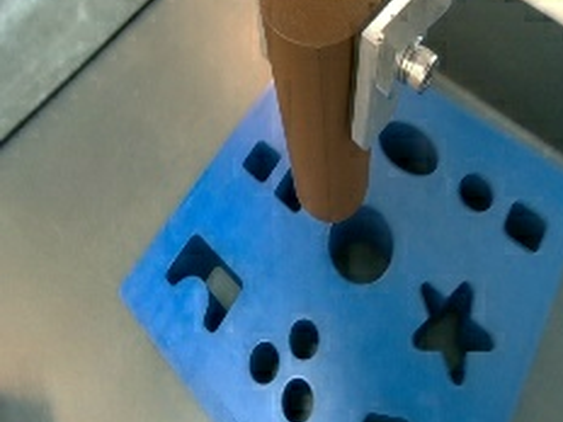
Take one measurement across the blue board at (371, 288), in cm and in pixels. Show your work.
Actual span ≈ 24.3 cm
Edge pixels: (170, 217), (534, 346)
Apparent span = √((534 − 170)² + (346 − 217)²) = 386 px
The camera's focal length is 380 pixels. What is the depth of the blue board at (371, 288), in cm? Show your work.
Distance = focal length × actual span ÷ apparent span = 380 × 24.3 ÷ 386 = 23.9 cm
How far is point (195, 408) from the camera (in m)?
0.269
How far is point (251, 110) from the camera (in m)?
0.310
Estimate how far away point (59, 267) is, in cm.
33.2
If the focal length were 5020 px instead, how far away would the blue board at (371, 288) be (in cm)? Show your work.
Distance = focal length × actual span ÷ apparent span = 5020 × 24.3 ÷ 386 = 316.0 cm
